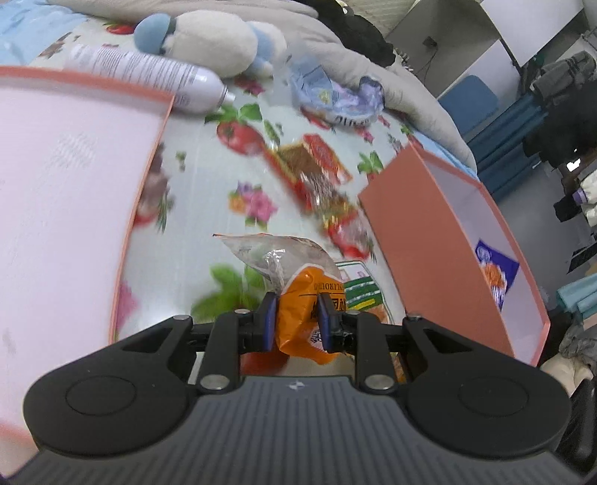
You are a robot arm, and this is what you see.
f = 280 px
- What depth would a depth sensor at the camera report for the point at [507, 183]?
- The camera is 186.5 centimetres from the point at [507, 183].
- Camera distance of the crumpled orange packet at [303, 317]?
- That's 13.6 centimetres.
- Estimate the distance from the camera to the shallow pink tray at [67, 209].
- It's roughly 17.7 centimetres from the lens.
- Tell me the distance from the viewpoint to the fruit-print cloth at [209, 179].
- I'd say 28.2 centimetres.
- Find a deeper pink box and give the pixel.
- [422, 239]
- Tell me the distance between the camera and the point at [132, 206].
- 21.7 centimetres or so.
